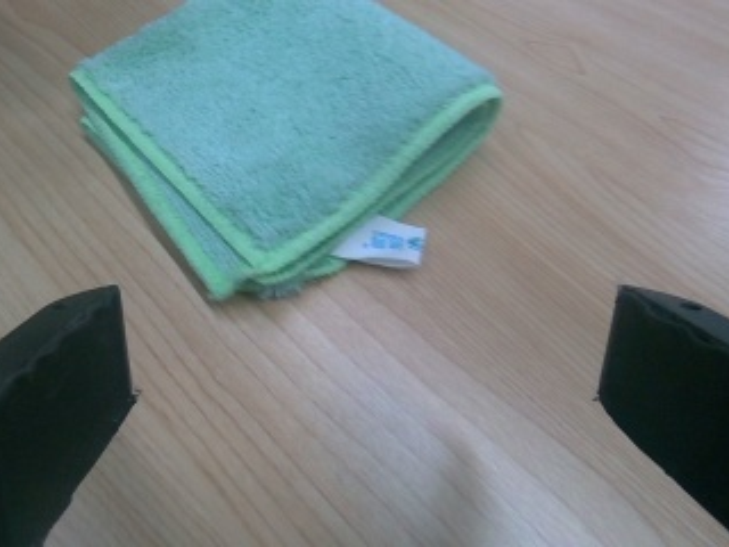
What's the distance from my viewpoint to the small white label at pixel (x=381, y=242)?
176 mm
Compute the depth of point (x=317, y=165) in camera coordinates.
169 mm
Looking at this photo, what's the depth of point (x=424, y=493)?
140 mm
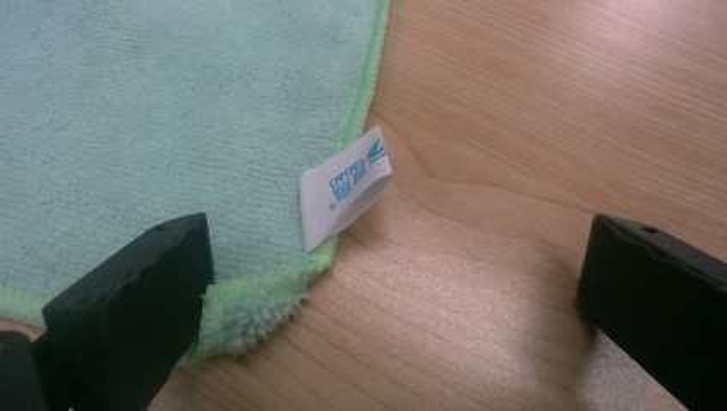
What's the distance from my viewpoint to the small white tag at pixel (x=343, y=187)?
95 mm
Compute the depth of point (x=215, y=208) in camera coordinates.
107 mm
Looking at this photo, what's the depth of point (x=302, y=53)?
133 mm
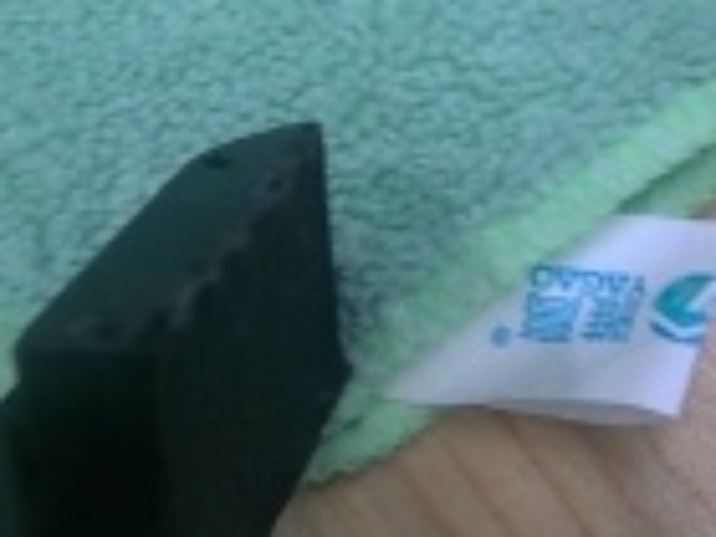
What's the distance from my viewpoint to the white label at pixel (x=590, y=319)?
107 mm
Compute the depth of point (x=120, y=452) in camera coordinates.
69 mm
Looking at this photo, what's the depth of point (x=457, y=237)?
111 mm
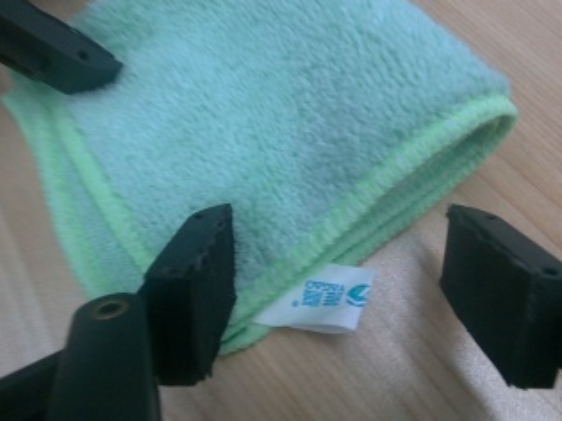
What's the distance from my viewpoint to the towel at pixel (x=286, y=111)?
104 mm
Compute the depth of the small white label at pixel (x=318, y=298) in camera coordinates.
88 mm
Looking at this photo, what's the depth of point (x=516, y=321)?
65 mm
